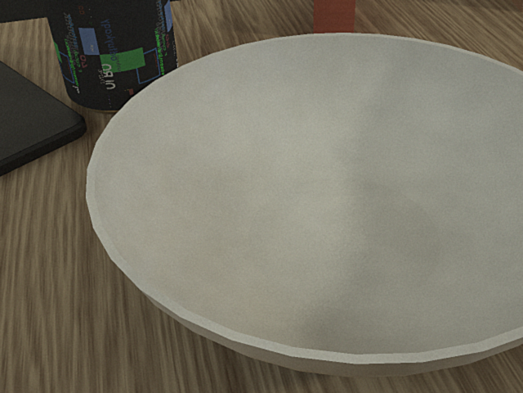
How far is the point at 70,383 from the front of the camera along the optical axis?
0.223 m

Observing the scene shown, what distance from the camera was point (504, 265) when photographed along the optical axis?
9.55 inches

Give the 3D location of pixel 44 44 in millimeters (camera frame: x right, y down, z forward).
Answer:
(-146, -102, 430)

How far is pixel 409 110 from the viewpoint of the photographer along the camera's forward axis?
309 millimetres

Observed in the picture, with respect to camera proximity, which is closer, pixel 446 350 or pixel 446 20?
pixel 446 350

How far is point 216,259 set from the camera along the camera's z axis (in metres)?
0.259

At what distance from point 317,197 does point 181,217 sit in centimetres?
6.4

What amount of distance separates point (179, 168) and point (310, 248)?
0.069 m

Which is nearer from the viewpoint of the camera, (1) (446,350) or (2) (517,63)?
(1) (446,350)

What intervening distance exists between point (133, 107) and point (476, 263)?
0.504 feet

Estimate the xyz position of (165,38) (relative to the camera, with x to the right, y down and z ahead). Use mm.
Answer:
(-52, -85, 347)

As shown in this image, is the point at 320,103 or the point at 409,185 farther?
the point at 320,103

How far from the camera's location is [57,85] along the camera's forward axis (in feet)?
1.267

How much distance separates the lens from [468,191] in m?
0.280

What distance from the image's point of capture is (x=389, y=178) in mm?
297

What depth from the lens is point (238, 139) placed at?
1.000ft

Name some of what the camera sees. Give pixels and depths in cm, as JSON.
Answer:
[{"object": "bowl", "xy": [324, 201], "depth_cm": 28.7}]

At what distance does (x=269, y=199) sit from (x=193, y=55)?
0.520ft
